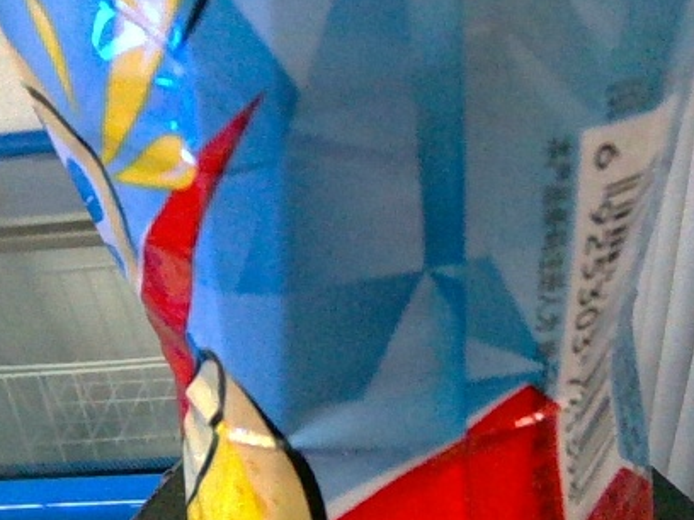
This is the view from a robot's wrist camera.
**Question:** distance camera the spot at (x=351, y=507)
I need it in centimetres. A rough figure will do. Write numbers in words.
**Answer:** Six centimetres

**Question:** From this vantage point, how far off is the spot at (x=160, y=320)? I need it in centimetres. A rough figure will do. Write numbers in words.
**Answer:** Six centimetres

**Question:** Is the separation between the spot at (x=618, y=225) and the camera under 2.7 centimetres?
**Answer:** No

